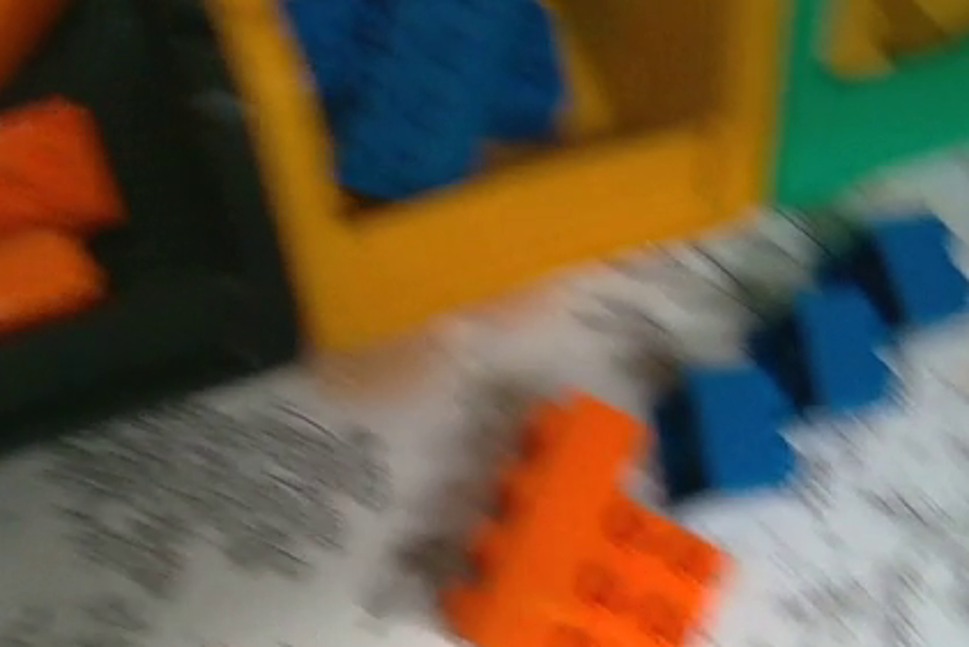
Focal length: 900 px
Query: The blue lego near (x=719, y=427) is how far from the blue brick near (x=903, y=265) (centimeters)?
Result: approximately 6.9 centimeters
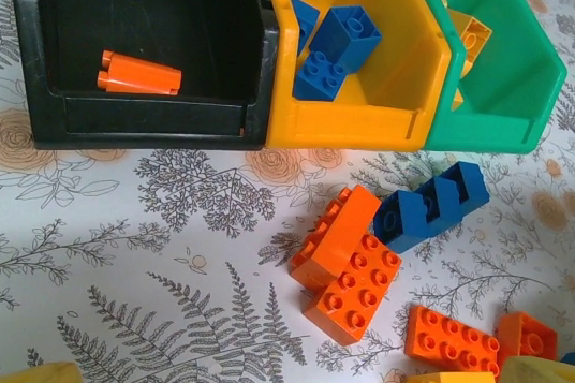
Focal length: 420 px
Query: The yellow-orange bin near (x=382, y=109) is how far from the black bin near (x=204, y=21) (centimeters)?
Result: approximately 14.6 centimeters
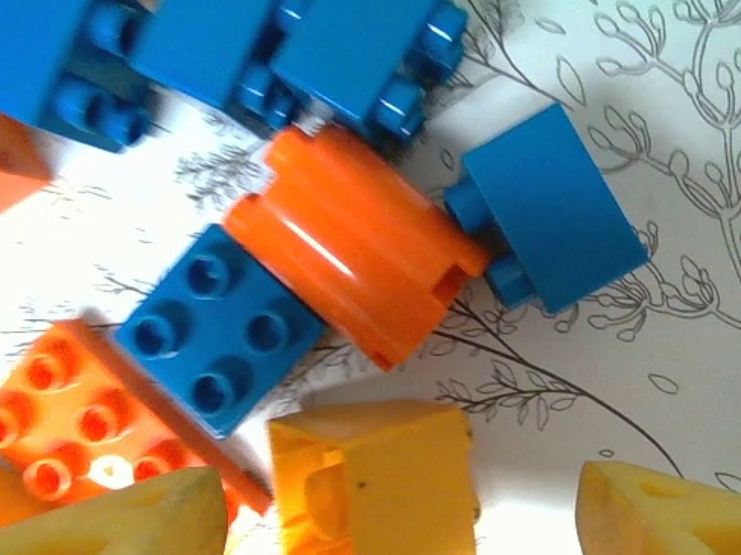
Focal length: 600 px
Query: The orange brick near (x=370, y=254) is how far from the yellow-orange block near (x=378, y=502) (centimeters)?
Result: approximately 4.5 centimeters
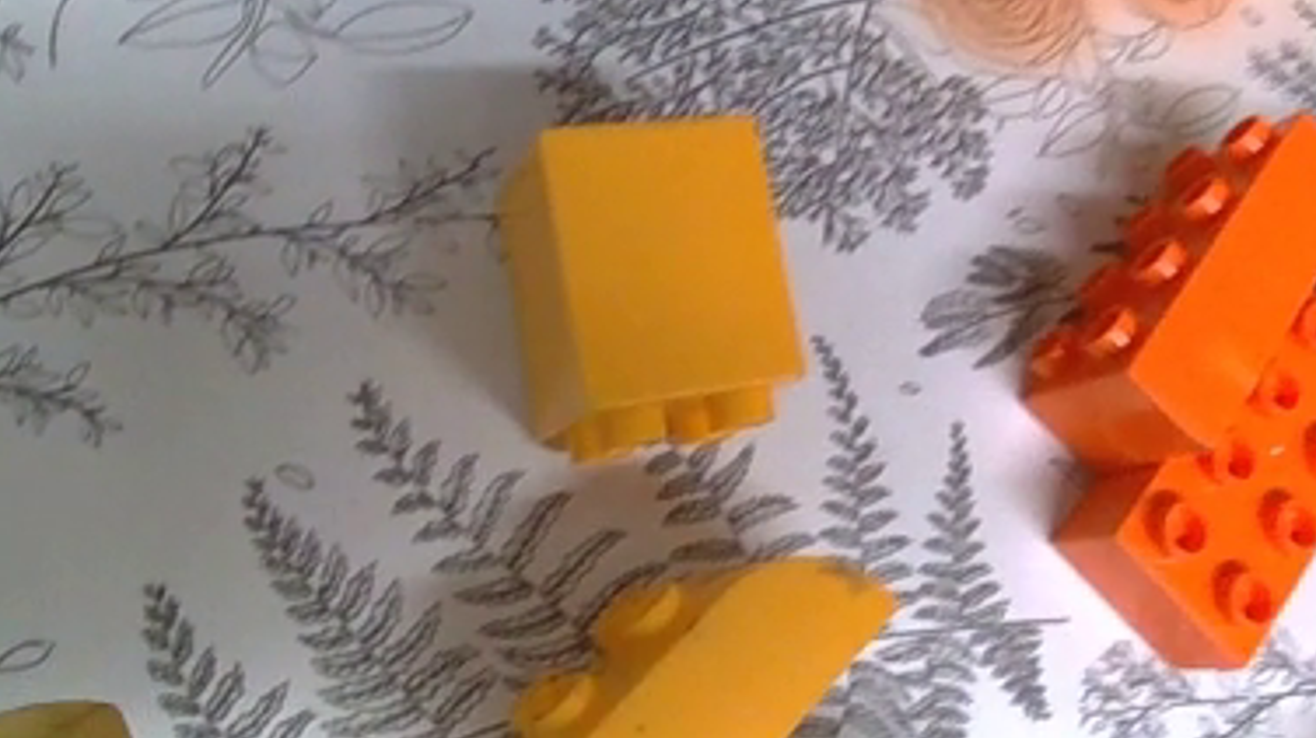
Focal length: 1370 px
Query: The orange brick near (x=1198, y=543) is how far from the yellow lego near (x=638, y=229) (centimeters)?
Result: approximately 10.3 centimeters
